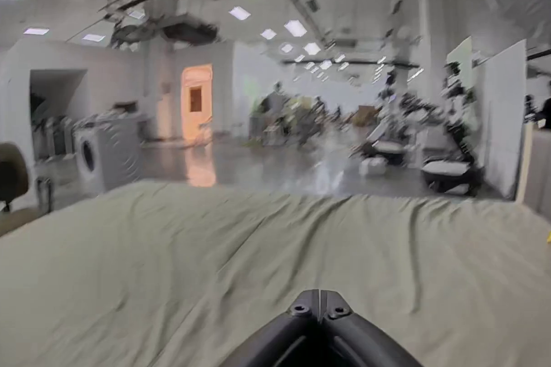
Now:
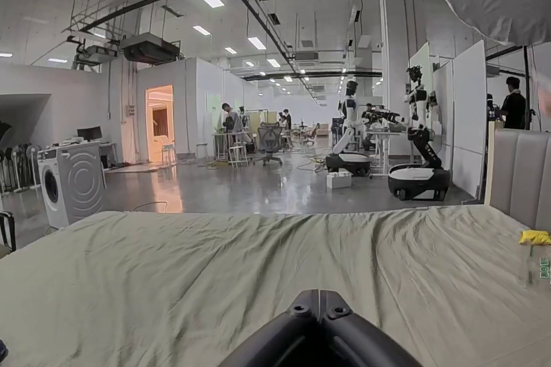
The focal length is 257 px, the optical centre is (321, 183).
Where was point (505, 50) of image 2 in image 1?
[543, 52]
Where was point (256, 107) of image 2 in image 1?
[292, 91]
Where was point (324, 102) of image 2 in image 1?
[360, 90]
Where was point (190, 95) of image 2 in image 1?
[226, 76]
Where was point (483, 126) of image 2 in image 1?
[519, 126]
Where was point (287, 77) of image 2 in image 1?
[324, 64]
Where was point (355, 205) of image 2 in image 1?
[389, 193]
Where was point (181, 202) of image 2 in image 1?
[214, 178]
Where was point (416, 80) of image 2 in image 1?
[454, 75]
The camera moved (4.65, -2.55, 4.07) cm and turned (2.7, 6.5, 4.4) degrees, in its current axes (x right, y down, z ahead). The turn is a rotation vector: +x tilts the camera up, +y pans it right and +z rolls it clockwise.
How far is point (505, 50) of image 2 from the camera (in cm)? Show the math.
In image 1: (543, 52)
Lens distortion: too large to triangulate
Estimated depth ≈ 645.2 cm
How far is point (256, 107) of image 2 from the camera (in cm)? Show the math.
In image 1: (292, 91)
Lens distortion: small
With the camera's turn undone = (292, 91) rotated by (-2.7, -6.5, -4.4) degrees = (256, 106)
Shift in y = 106 - 107 = -1 px, too small to triangulate
Estimated depth ≈ 708.7 cm
